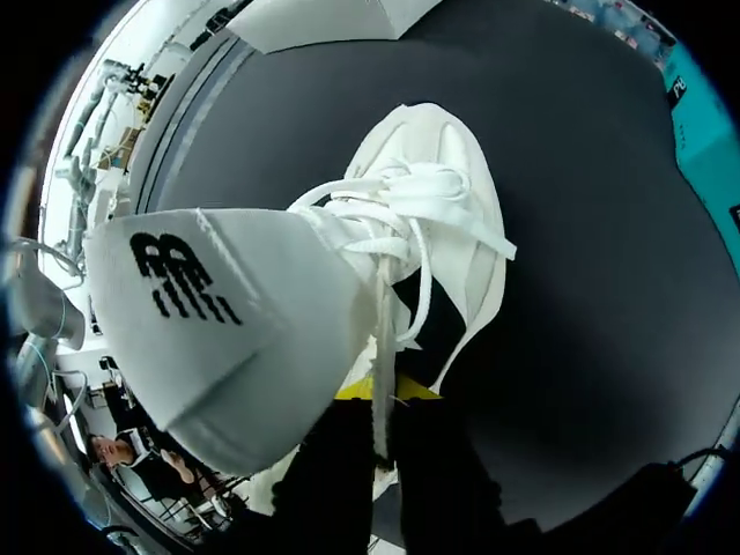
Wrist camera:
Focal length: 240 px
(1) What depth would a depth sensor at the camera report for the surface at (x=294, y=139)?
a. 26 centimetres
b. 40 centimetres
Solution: a
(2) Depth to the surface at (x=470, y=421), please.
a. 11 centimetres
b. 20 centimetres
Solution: b
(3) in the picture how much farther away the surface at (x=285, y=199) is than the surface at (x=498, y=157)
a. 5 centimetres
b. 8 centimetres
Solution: b
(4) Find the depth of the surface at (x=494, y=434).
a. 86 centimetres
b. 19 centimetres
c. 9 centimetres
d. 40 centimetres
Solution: b
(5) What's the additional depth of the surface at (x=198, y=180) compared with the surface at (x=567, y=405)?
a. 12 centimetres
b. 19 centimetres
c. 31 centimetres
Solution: b
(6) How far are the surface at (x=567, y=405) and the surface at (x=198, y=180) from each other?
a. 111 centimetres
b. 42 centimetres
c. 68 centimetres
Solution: c
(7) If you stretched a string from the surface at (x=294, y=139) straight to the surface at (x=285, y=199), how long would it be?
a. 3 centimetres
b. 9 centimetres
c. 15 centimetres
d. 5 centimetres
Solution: b
